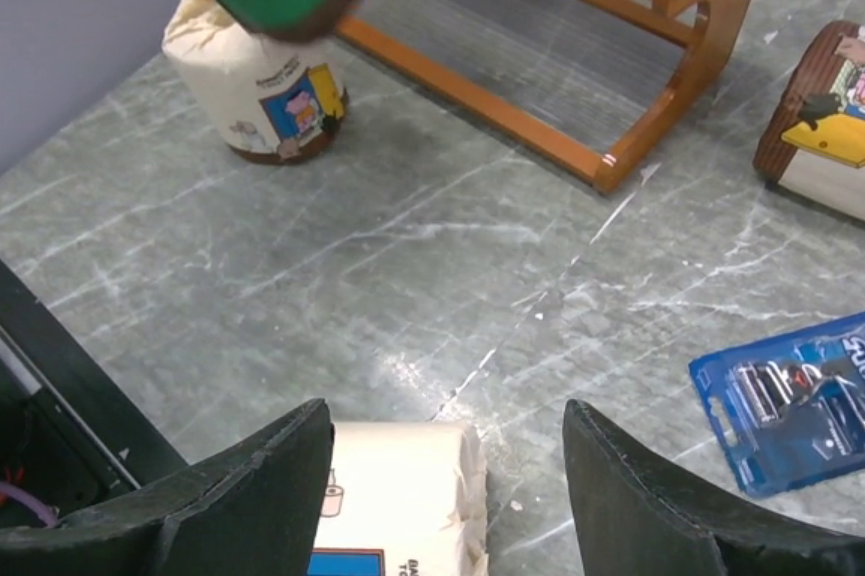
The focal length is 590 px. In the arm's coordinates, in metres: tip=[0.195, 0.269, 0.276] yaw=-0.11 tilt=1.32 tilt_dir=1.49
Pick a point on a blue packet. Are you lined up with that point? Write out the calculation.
Blue packet: pixel (825, 401)
Where the gripper would land, going straight down: (512, 543)
Error right in the picture ~ 0.212 m
Error up in the picture ~ 0.085 m
Picture right, in the arm's axes = (cos(yaw), sin(yaw)) = (cos(-0.11), sin(-0.11)) = (0.994, -0.110)
Picture up, in the arm's axes = (-sin(yaw), cos(yaw)) = (0.110, 0.994)
Move = error right * picture right + error up * picture up = 0.212 * (0.994, -0.110) + 0.085 * (0.110, 0.994) = (0.220, 0.061) m
Goal = tip + move = (0.195, 0.269) + (0.220, 0.061) = (0.415, 0.330) m
Distance to move = sqrt(0.220**2 + 0.061**2) = 0.228 m
Lined up (within 0.02 m)? 0.228 >= 0.02, so no
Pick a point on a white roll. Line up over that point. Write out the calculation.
White roll: pixel (399, 561)
Where the gripper would land, going straight down: (512, 543)
Error right in the picture ~ -0.050 m
Error up in the picture ~ -0.021 m
Picture right, in the arm's axes = (cos(yaw), sin(yaw)) = (cos(-0.11), sin(-0.11)) = (0.994, -0.110)
Picture up, in the arm's axes = (-sin(yaw), cos(yaw)) = (0.110, 0.994)
Move = error right * picture right + error up * picture up = -0.050 * (0.994, -0.110) + (-0.021) * (0.110, 0.994) = (-0.052, -0.015) m
Goal = tip + move = (0.195, 0.269) + (-0.052, -0.015) = (0.143, 0.254) m
Distance to move = sqrt((-0.052)**2 + (-0.015)**2) = 0.054 m
Lined up to begin with (within 0.02 m)? 0.054 >= 0.02, so no
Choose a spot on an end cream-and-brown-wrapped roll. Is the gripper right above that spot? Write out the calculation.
End cream-and-brown-wrapped roll: pixel (849, 135)
Where the gripper would land, going straight down: (512, 543)
Error right in the picture ~ 0.237 m
Error up in the picture ~ 0.242 m
Picture right, in the arm's axes = (cos(yaw), sin(yaw)) = (cos(-0.11), sin(-0.11)) = (0.994, -0.110)
Picture up, in the arm's axes = (-sin(yaw), cos(yaw)) = (0.110, 0.994)
Move = error right * picture right + error up * picture up = 0.237 * (0.994, -0.110) + 0.242 * (0.110, 0.994) = (0.262, 0.214) m
Goal = tip + move = (0.195, 0.269) + (0.262, 0.214) = (0.457, 0.483) m
Distance to move = sqrt(0.262**2 + 0.214**2) = 0.338 m
Lined up (within 0.02 m)? 0.338 >= 0.02, so no
